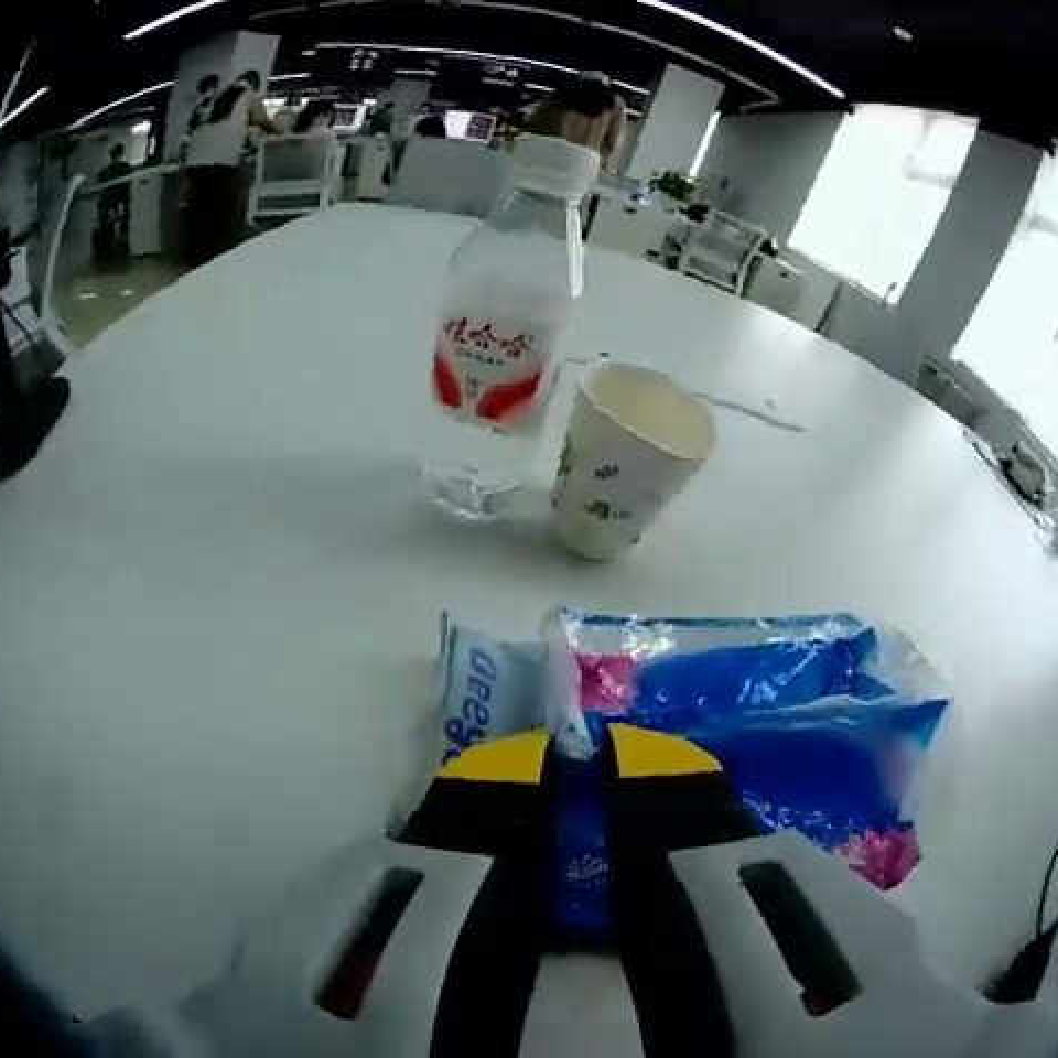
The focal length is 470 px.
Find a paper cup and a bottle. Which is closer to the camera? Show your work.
Paper cup: pixel (607, 435), depth ≈ 18.3 cm
Bottle: pixel (514, 274), depth ≈ 14.5 cm
Compare the depths: 14.5 < 18.3
Answer: bottle
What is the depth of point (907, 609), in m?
0.300
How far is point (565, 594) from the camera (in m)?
0.218
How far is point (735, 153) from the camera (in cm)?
412.5
